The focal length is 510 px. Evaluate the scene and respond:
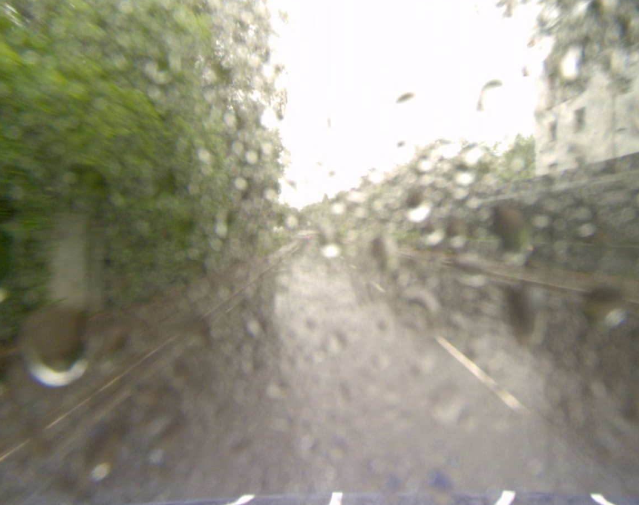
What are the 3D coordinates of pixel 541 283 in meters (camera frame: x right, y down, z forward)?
(5.95, 0.80, 13.30)

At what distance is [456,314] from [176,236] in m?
7.03

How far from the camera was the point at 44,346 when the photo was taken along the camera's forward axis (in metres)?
7.39

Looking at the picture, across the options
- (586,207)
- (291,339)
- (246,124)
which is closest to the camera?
(291,339)

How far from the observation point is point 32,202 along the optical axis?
690 centimetres

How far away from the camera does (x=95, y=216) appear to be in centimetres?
956

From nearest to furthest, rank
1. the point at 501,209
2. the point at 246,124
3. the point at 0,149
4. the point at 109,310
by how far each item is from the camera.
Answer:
the point at 0,149 → the point at 109,310 → the point at 501,209 → the point at 246,124

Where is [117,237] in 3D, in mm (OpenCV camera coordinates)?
(-3716, -293, 9509)

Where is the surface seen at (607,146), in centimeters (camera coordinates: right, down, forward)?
(1563, -577, 2665)

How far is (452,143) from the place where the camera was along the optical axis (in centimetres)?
4463

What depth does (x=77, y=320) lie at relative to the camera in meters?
8.75

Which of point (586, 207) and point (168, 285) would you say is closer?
point (168, 285)

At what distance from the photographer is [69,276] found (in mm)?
8688

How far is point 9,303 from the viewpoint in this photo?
6.50m

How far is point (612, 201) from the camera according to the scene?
1309cm

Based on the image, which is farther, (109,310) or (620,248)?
(620,248)

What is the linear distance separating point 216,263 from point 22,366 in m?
10.8

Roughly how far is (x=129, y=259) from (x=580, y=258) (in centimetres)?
1184

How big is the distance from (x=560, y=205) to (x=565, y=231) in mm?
946

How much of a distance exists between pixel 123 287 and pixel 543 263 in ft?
42.2

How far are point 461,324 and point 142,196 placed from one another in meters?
7.19

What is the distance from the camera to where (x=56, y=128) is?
7.61m
